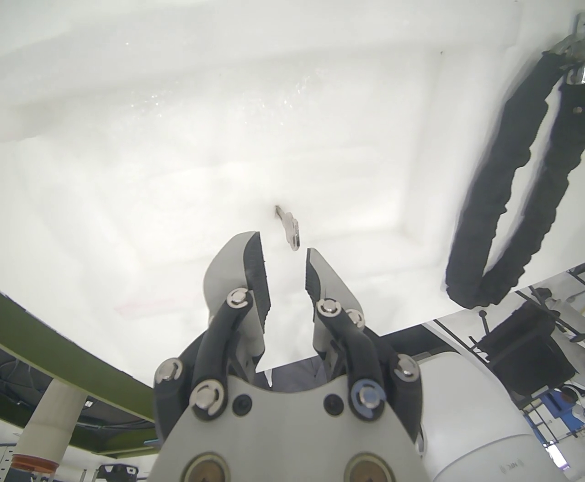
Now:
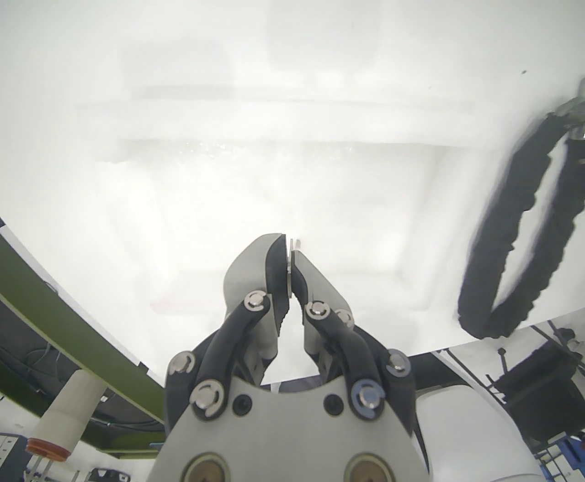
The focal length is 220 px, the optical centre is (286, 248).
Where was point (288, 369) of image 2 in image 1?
[273, 356]
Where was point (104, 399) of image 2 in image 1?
[89, 404]
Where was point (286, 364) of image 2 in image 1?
[271, 353]
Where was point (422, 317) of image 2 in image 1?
[410, 291]
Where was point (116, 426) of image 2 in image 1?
[107, 427]
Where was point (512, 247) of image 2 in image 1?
[504, 209]
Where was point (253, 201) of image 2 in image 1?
[212, 173]
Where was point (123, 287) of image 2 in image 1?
[76, 288]
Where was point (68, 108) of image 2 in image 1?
out of view
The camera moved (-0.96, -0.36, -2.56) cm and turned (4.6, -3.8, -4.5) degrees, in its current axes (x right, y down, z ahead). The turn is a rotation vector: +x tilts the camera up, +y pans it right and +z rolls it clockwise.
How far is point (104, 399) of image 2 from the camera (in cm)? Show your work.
In image 1: (89, 404)
Lens distortion: too large to triangulate
Depth ≈ 45.1 cm
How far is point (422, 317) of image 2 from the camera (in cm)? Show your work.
In image 1: (410, 291)
Lens distortion: small
Corrected for the turn = (410, 291) rotated by (-4.6, 3.8, 4.5) degrees = (428, 323)
Parallax in x = 428 - 422 = 6 px, too small to triangulate
Depth ≈ 27.8 cm
